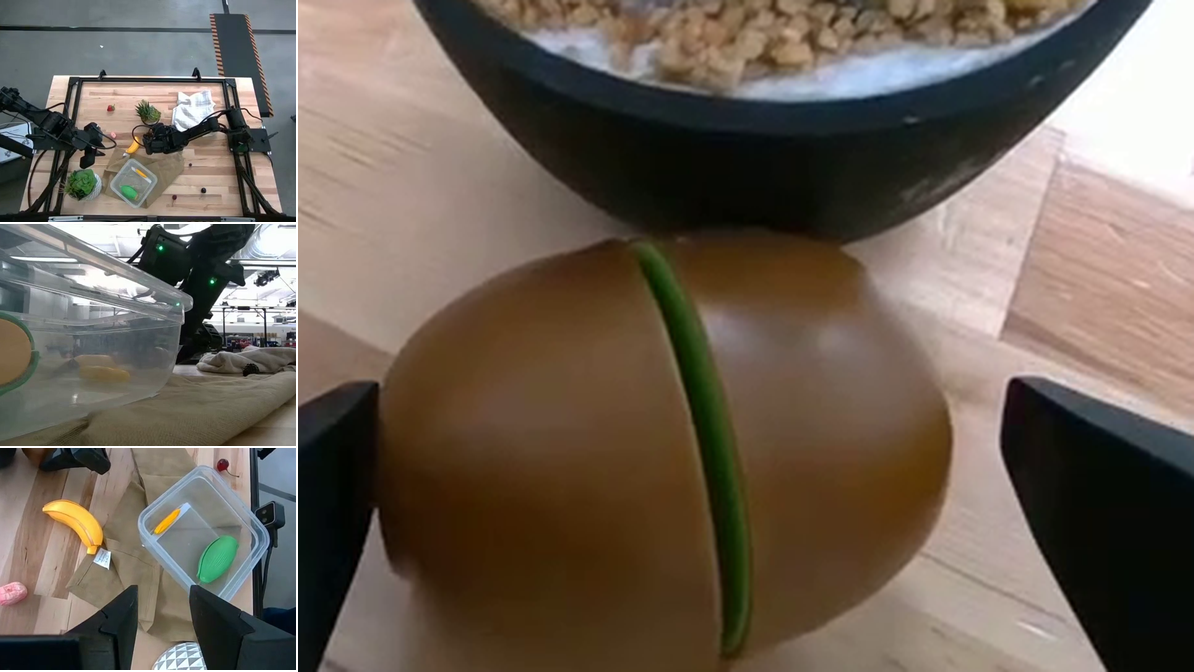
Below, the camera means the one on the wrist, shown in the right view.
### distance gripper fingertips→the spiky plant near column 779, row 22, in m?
0.050

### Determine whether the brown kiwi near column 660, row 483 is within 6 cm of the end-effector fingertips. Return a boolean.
True

